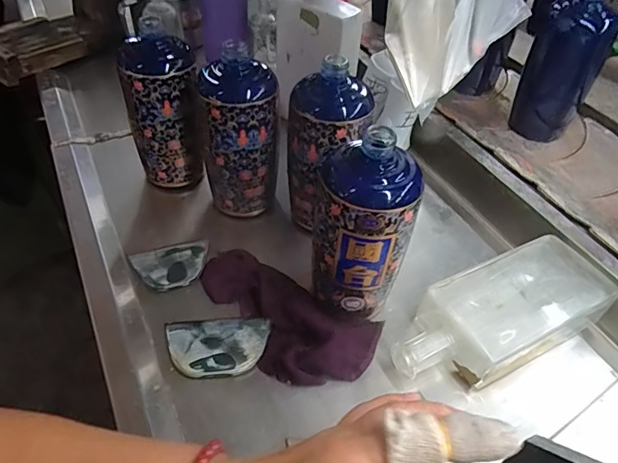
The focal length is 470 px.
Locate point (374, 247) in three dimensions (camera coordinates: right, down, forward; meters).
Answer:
(0.051, 0.013, 0.372)

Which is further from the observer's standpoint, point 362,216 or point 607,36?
point 607,36

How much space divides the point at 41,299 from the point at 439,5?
3.914 feet

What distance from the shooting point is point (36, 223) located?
54.60 inches

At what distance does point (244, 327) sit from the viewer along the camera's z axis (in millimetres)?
436

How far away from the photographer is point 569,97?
60.6cm

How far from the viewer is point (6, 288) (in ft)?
3.968

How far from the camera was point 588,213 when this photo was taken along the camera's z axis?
542mm

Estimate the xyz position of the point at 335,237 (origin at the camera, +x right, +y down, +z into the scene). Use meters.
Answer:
(0.022, 0.005, 0.378)

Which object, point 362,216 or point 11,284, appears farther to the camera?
point 11,284

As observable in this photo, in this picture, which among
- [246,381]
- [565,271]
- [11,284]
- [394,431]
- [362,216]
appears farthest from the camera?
[11,284]

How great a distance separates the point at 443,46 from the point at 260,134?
19.0 cm

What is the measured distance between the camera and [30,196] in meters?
1.296

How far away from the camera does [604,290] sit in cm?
44.7

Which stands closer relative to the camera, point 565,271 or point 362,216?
point 362,216

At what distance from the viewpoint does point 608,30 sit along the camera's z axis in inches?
21.40

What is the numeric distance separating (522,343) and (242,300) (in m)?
0.257

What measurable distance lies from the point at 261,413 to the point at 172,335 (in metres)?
0.109

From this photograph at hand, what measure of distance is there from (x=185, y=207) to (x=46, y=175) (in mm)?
899

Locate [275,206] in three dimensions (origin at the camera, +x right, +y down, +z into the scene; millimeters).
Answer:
(-40, -30, 564)

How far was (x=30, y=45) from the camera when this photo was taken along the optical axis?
0.760 m

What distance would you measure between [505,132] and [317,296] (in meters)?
0.383

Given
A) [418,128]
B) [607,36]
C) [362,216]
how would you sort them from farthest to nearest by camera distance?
1. [418,128]
2. [607,36]
3. [362,216]
